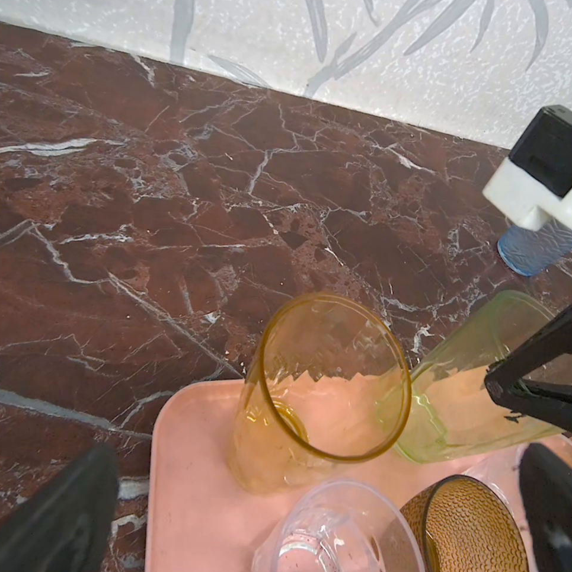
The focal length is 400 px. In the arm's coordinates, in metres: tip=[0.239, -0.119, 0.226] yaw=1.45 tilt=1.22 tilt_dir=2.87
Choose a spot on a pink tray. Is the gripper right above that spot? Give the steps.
Pink tray: pixel (207, 526)
Going straight down, the gripper lands at: (184, 568)
Error right in the image ~ 0.011 m
Error up in the image ~ 0.020 m
Image right, in the arm's axes = (cos(yaw), sin(yaw)) = (cos(1.45), sin(1.45)) = (0.121, 0.993)
Image up, in the arm's axes = (-sin(yaw), cos(yaw)) = (-0.993, 0.121)
Move = error right * image right + error up * image up = 0.011 * (0.121, 0.993) + 0.020 * (-0.993, 0.121) = (-0.019, 0.013) m
Target = tip + move = (0.239, -0.119) + (-0.019, 0.013) = (0.220, -0.106) m
Length of the move = sqrt((-0.019)**2 + 0.013**2) = 0.023 m
Lined up (within 0.02 m)? 0.023 >= 0.02, so no
